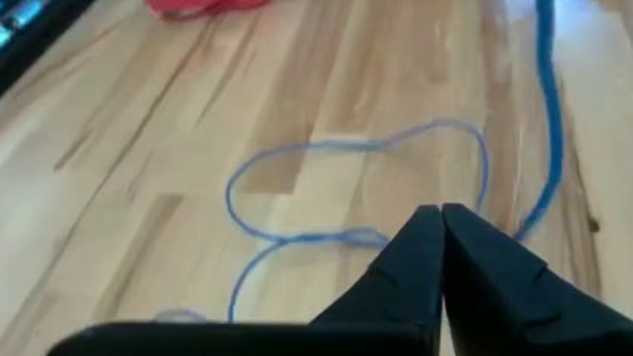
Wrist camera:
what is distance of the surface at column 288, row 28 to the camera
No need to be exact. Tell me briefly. The surface at column 288, row 28 is at a depth of 42 centimeters.
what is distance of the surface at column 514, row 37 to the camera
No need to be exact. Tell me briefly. The surface at column 514, row 37 is at a depth of 36 centimeters.
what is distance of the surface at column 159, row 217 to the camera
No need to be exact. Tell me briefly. The surface at column 159, row 217 is at a depth of 31 centimeters.
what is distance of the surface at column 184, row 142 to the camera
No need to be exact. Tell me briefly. The surface at column 184, row 142 is at a depth of 35 centimeters.
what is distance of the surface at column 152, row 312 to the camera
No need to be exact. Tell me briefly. The surface at column 152, row 312 is at a depth of 27 centimeters.
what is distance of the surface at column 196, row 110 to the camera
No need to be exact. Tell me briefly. The surface at column 196, row 110 is at a depth of 37 centimeters.
